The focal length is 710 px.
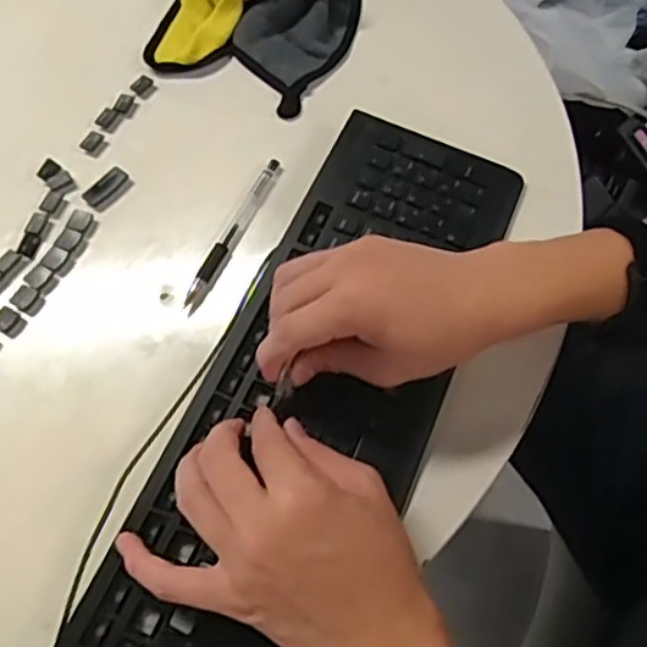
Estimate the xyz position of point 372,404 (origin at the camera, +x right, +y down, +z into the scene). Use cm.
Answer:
(3.2, 5.0, 45.7)

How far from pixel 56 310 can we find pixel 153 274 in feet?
0.22

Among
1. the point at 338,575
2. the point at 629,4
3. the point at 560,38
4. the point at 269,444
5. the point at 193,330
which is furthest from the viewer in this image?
the point at 629,4

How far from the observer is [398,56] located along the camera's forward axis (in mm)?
595

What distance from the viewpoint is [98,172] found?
569 millimetres

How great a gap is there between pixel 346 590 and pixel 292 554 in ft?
0.11

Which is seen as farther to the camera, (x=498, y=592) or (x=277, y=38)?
(x=498, y=592)

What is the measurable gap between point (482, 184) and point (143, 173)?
0.850 ft

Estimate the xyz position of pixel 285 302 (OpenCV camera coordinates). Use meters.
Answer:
(-0.021, -0.013, 0.428)

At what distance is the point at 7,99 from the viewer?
0.60 meters

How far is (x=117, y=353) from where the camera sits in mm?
511

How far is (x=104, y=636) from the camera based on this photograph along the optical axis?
0.43 metres

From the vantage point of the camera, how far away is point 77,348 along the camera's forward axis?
1.691ft

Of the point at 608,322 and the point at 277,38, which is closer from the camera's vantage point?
the point at 608,322

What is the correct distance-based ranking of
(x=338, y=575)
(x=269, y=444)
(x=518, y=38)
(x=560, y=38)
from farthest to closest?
1. (x=560, y=38)
2. (x=518, y=38)
3. (x=269, y=444)
4. (x=338, y=575)

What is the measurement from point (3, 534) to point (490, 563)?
0.86 m

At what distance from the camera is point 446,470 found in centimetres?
45.2

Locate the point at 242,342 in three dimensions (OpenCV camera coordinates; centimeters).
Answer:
(-5.1, 1.1, 49.0)

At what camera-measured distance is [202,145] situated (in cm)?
57.6

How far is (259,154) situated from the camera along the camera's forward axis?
0.56m

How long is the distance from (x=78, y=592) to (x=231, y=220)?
255 mm

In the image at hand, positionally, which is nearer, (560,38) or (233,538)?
(233,538)

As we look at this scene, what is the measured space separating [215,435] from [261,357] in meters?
0.05
